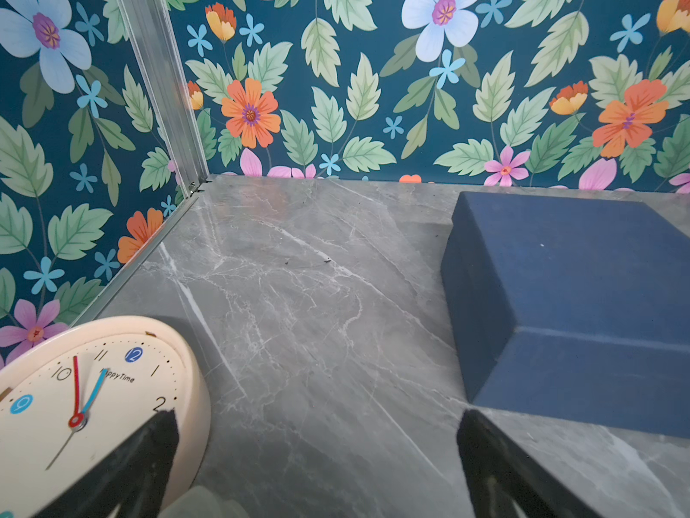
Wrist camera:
the navy gift box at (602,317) sideways distance from gripper - right 13.9 centimetres
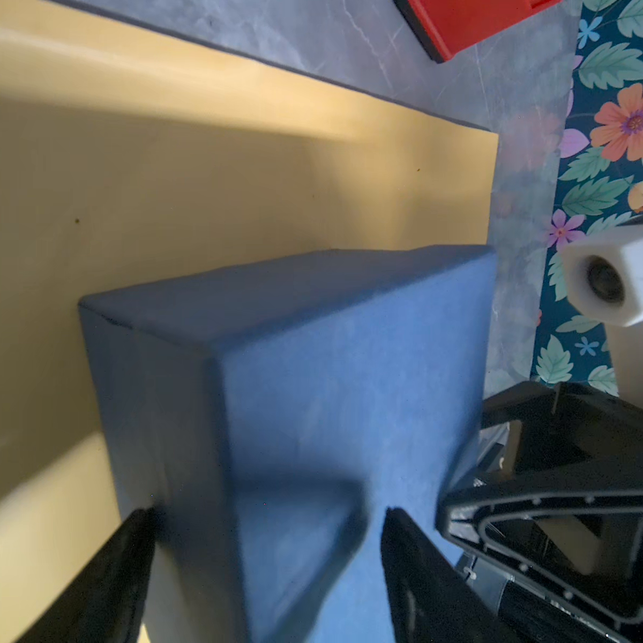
the navy gift box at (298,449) sideways distance from gripper - right 0.4 centimetres
